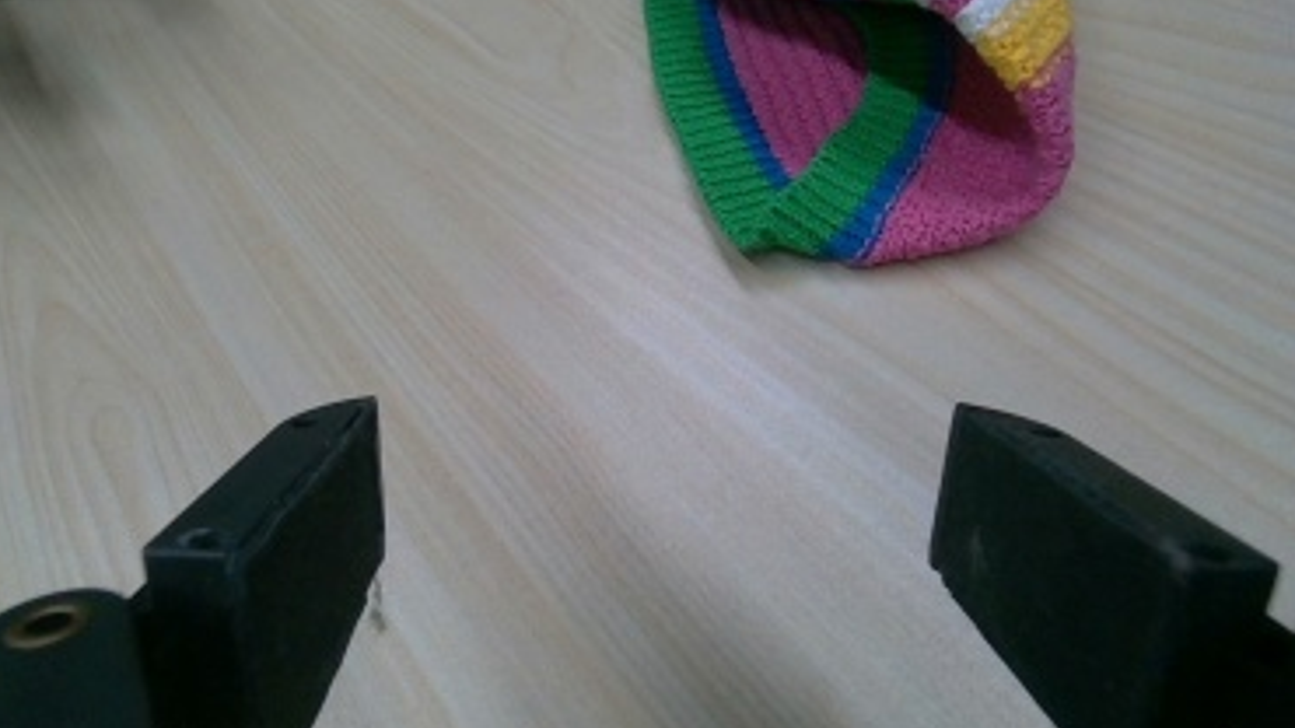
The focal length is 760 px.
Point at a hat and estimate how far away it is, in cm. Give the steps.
Location: (873, 106)
Opposite edges: (666, 115), (1072, 115)
Apparent size = 1072 - 666 = 406 px
Actual size ≈ 9.9 cm
Depth = focal length * actual size / apparent size = 760 * 9.9 / 406 = 18.5 cm
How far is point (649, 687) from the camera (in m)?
0.142
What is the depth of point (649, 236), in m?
0.200
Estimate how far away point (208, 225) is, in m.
0.233
